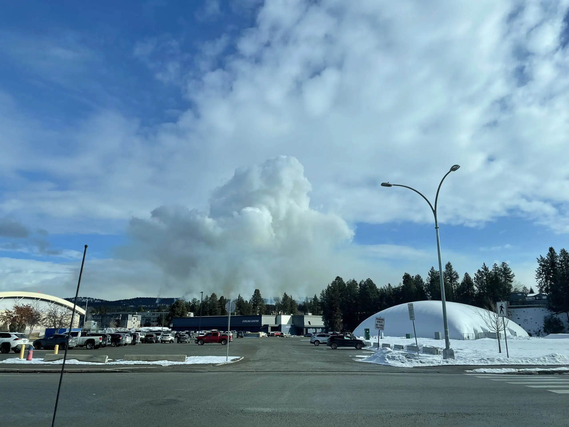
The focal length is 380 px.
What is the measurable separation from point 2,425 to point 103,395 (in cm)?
346

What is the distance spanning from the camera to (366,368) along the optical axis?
1938 centimetres

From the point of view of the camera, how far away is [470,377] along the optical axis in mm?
15398

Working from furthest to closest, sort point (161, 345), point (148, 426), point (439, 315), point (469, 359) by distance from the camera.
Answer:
point (439, 315), point (161, 345), point (469, 359), point (148, 426)

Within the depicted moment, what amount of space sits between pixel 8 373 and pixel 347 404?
51.7 feet

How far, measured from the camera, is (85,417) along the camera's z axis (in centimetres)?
846

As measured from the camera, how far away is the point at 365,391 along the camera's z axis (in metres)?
11.9

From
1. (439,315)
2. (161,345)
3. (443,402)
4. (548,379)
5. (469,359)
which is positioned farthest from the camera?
(439,315)

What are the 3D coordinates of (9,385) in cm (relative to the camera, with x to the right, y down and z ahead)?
(-943, 588, 1312)

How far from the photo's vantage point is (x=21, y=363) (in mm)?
20609

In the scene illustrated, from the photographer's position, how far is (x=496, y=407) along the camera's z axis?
31.3 feet

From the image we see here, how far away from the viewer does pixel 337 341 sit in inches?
1703

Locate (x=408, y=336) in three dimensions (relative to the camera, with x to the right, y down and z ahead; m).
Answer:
(19.38, 19.31, 59.91)

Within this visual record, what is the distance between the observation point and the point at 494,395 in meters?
11.2

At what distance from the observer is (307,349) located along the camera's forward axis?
3972 cm

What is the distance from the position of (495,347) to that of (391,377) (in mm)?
27692

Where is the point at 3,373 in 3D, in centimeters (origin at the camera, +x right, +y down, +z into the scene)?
(-1244, 707, 1694)

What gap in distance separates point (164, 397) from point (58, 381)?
6.15 meters

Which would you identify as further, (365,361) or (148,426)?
(365,361)

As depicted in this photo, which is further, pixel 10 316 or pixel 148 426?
pixel 10 316

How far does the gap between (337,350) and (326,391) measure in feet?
93.1

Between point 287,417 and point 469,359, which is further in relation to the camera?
point 469,359

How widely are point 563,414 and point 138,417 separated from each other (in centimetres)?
956
